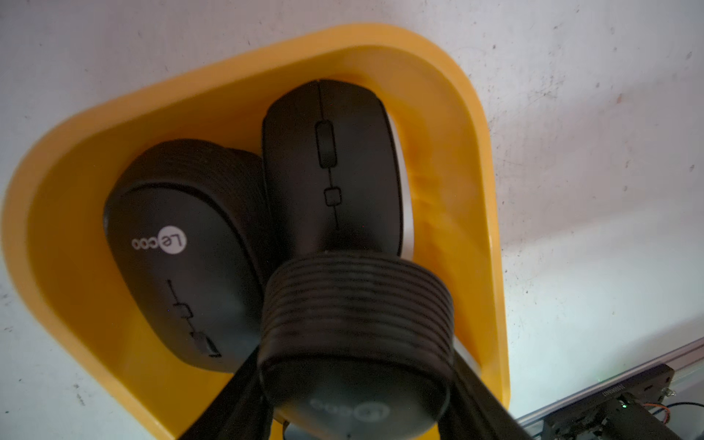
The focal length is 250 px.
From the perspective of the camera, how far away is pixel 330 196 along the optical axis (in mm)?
95

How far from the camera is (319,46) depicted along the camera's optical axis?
70 mm

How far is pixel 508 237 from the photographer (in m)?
0.20

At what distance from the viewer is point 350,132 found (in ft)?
0.31

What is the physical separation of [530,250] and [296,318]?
8.61 inches

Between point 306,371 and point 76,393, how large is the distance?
200 mm

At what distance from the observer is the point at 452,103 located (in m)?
0.09

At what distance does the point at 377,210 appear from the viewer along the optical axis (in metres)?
0.10

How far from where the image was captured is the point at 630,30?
0.17 metres

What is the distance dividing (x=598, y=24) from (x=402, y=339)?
0.23 m

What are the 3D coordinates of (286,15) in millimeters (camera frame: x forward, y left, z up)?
(120, 32, 92)

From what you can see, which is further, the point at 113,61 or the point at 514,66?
the point at 514,66

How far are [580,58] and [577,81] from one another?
1.3 cm

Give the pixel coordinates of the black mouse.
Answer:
[357, 334]

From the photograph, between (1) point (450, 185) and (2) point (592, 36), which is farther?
(2) point (592, 36)

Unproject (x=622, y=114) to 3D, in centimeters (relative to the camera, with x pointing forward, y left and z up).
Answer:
(18.6, -20.6, 7.3)

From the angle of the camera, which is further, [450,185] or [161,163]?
[450,185]

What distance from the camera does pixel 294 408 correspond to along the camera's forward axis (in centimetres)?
6.9
